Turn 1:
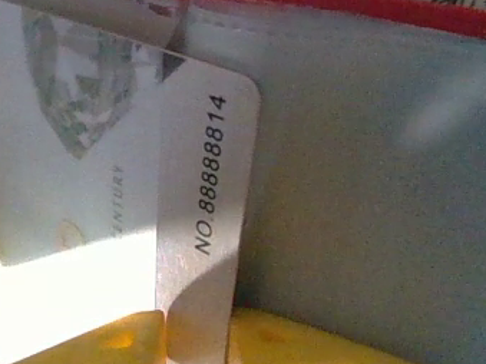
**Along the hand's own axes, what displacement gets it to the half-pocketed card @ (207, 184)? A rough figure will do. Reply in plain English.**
1 mm to the right, 30 mm up and 0 mm forward in the hand's frame.

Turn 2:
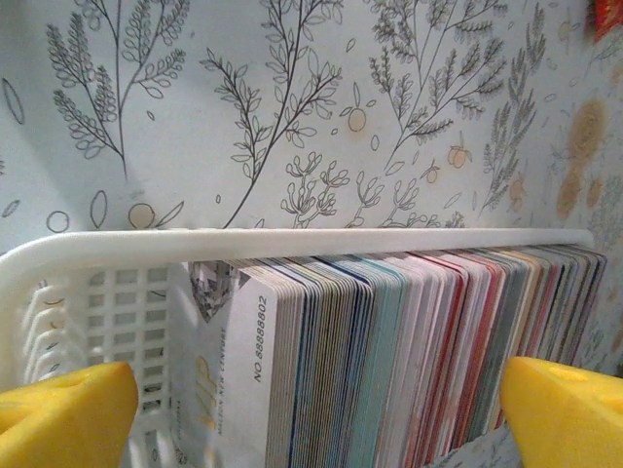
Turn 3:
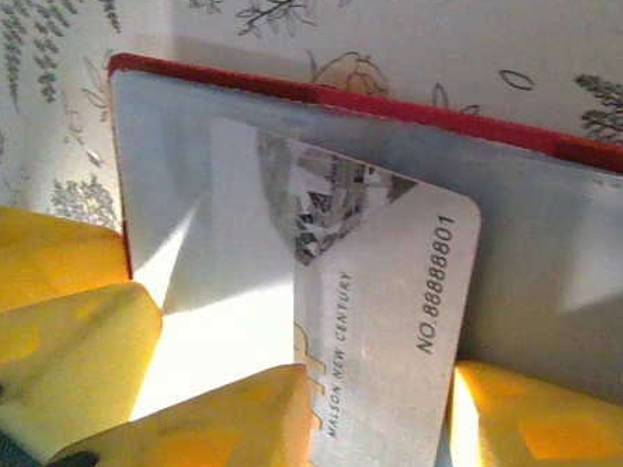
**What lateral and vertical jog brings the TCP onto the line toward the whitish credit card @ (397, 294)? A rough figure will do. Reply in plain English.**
That's 3 mm to the right and 20 mm up.

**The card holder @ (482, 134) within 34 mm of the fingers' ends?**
Nope

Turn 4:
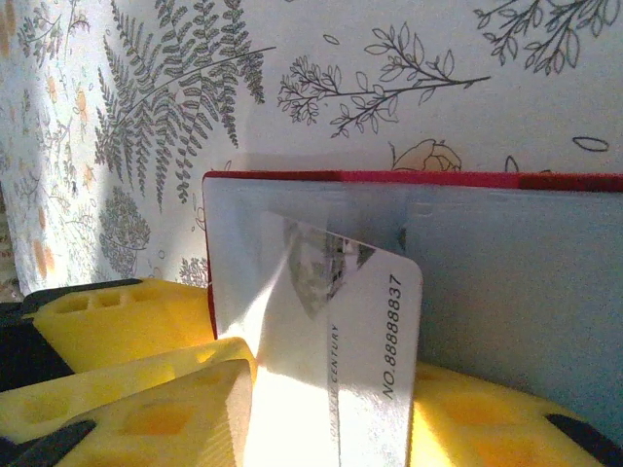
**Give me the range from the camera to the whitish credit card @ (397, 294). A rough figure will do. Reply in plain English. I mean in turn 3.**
The depth is 84 mm.

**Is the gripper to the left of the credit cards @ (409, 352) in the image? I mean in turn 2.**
Yep

